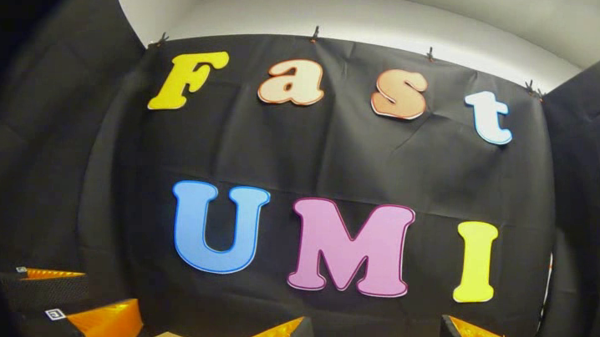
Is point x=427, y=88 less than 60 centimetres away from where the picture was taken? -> No
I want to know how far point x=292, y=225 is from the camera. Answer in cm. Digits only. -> 79.3
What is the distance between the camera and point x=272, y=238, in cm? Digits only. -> 78.9
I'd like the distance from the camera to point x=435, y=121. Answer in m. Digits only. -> 0.861
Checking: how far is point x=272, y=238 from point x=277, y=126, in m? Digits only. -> 0.410
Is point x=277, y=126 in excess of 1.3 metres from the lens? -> No
